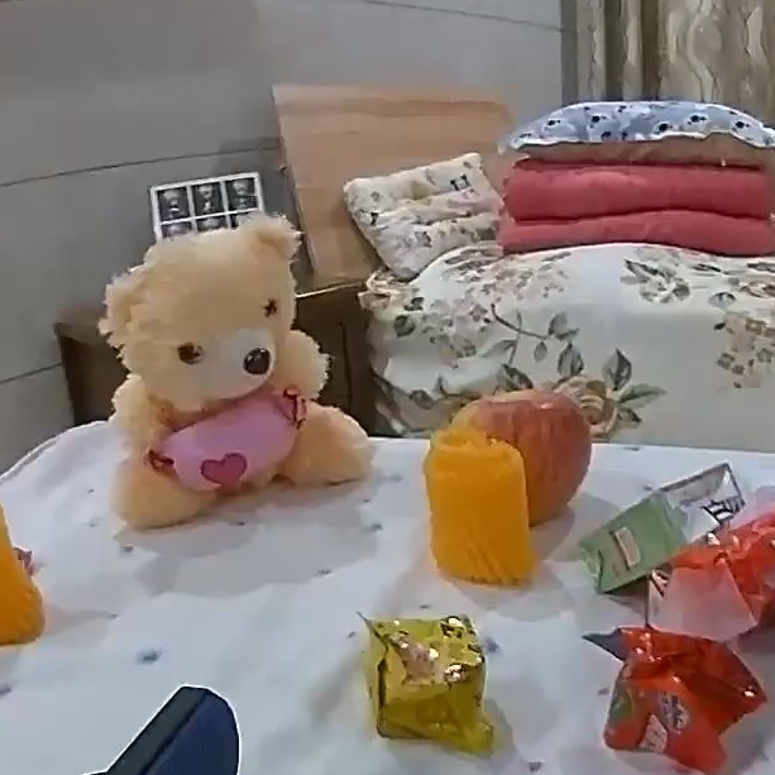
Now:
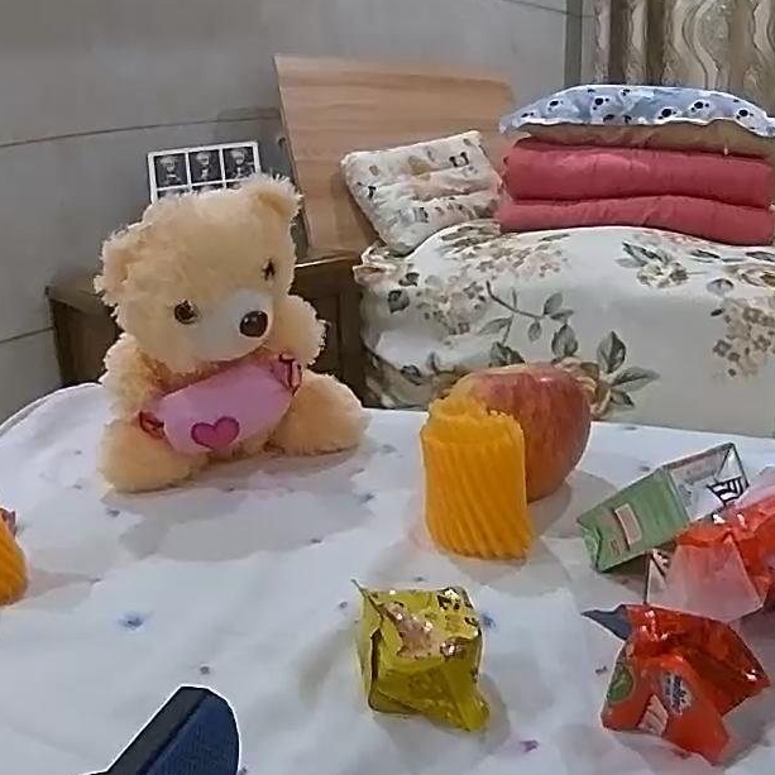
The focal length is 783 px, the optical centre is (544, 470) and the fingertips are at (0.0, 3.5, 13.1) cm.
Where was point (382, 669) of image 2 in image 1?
[389, 696]
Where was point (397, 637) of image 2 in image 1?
[402, 666]
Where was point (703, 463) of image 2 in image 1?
[698, 485]
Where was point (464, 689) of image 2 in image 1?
[469, 714]
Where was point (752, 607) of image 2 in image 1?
[748, 625]
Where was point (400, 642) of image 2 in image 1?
[404, 671]
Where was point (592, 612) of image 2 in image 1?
[591, 635]
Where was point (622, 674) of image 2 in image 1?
[622, 695]
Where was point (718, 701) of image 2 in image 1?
[716, 719]
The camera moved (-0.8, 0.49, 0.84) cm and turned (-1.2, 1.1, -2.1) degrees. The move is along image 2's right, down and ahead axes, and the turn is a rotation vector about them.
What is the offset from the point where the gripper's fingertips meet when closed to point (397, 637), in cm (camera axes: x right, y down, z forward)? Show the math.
In image 1: (402, 666)
Lens distortion: small
Without the rotation = (402, 666) rotated by (1.2, -1.1, 2.1) degrees = (380, 644)
Disparity in x = 380 − 397 = -17 px
Pixels from centre = 380 − 544 = -164 px
Depth = (focal length × move right − pixels from centre × move ahead) ÷ disparity = (783 × (-0.8) − (-164) × 0.84) ÷ (-17) = (-626.4 − (-137.76)) ÷ (-17) = -488.64 ÷ (-17) = 28.7 cm
Right of the camera ≈ -5.5 cm
Down from the camera ≈ 6.3 cm
From the fingertips = (right, down, depth) − fingertips = (-5.5, 6.3, 28.7) − (0.0, 3.5, 13.1) = (-5.5, 2.8, 15.6) cm
Is that point where the fingertips would close? no
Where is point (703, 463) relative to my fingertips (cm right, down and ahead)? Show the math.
In image 1: (698, 485)
Lens distortion: small
Without the rotation = (698, 485) rotated by (1.2, -1.1, 2.1) degrees = (682, 474)
Disparity in x = 682 − 703 = -21 px
Pixels from centre = 682 − 544 = 138 px
Depth = (focal length × move right − pixels from centre × move ahead) ÷ disparity = (783 × (-0.8) − 138 × 0.84) ÷ (-21) = (-626.4 − 115.92) ÷ (-21) = -742.32 ÷ (-21) = 35.3 cm
Right of the camera = (x − centre x) × depth ÷ focal length = (703 − 544) × 35.3 ÷ 783 = 7.2 cm
Down from the camera = (y − centre y) × depth ÷ focal length = (463 − 470) × 35.3 ÷ 783 = -0.3 cm
From the fingertips = (right, down, depth) − fingertips = (7.2, -0.3, 35.3) − (0.0, 3.5, 13.1) = (7.2, -3.8, 22.2) cm
Is that point where the fingertips would close? no
